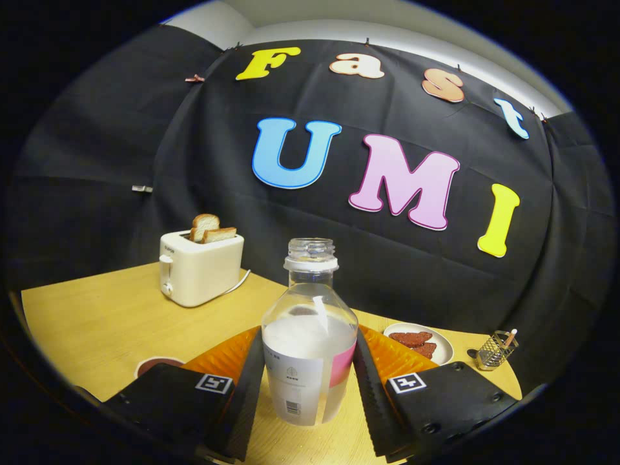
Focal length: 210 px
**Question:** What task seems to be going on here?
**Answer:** The gripper seems to be grasping a clear plastic bottle to pick it up or move it.

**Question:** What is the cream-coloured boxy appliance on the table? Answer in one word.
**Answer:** Toaster

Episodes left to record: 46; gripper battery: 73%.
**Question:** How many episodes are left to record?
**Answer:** 46 episodes

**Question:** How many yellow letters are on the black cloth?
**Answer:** There are two yellow letters.

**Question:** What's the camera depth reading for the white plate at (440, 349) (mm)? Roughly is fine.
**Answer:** 373

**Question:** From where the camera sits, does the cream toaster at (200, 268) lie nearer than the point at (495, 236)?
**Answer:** yes

